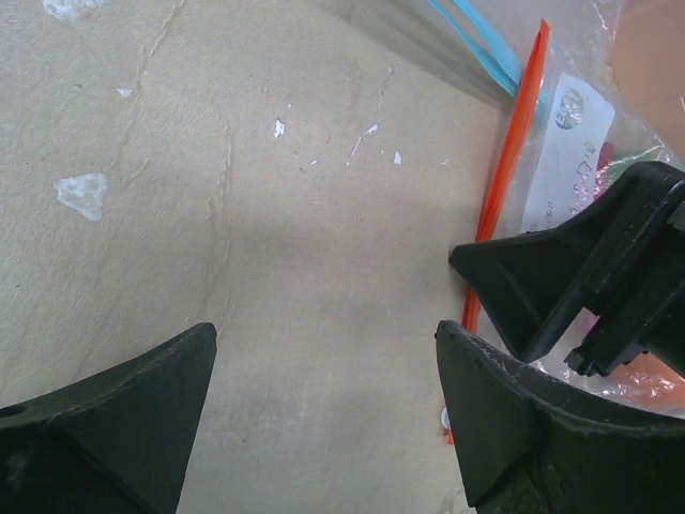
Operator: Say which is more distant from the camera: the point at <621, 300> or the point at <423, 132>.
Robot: the point at <423, 132>
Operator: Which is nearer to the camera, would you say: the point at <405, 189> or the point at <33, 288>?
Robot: the point at <33, 288>
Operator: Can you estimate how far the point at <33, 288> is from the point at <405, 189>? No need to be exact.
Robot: 176 mm
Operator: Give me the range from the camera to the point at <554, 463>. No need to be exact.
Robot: 68 mm
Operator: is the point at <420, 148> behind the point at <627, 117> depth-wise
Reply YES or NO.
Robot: NO
